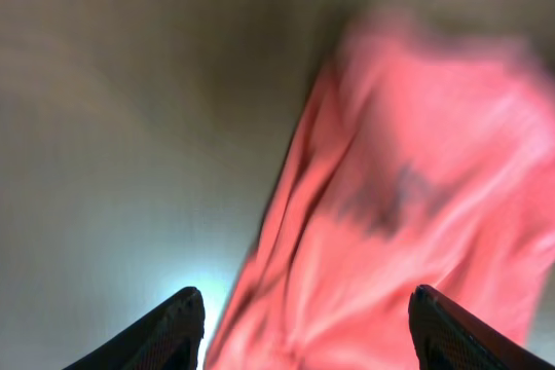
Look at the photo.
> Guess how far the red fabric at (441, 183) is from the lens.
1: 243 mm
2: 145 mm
1: 243 mm
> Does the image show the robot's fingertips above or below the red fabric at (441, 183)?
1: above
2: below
2: below
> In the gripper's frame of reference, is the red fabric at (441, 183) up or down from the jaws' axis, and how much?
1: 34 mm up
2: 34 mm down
2: 34 mm down
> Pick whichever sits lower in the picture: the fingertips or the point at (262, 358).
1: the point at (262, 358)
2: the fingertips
1: the point at (262, 358)
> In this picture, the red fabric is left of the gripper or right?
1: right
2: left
1: right
